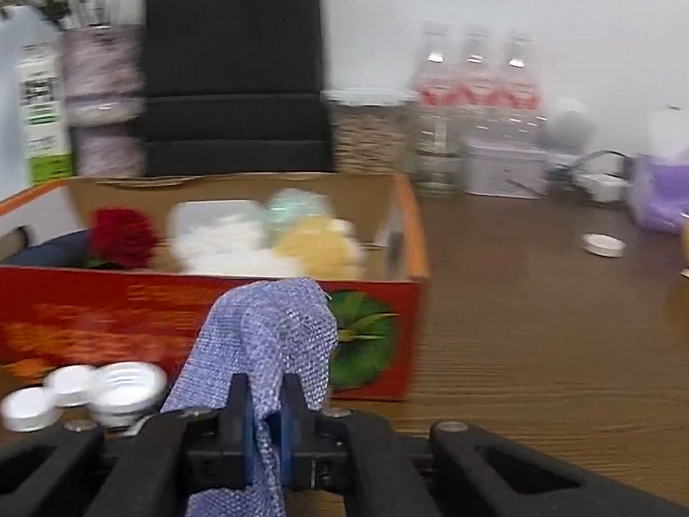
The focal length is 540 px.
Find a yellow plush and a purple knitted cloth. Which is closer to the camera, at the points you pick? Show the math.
Yellow plush: at (321, 243), depth: about 33.5 cm
Purple knitted cloth: at (264, 332), depth: about 15.7 cm
Comparison: 15.7 < 33.5
Closer: purple knitted cloth
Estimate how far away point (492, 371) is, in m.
0.293
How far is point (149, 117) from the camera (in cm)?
72.4
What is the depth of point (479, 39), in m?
0.675
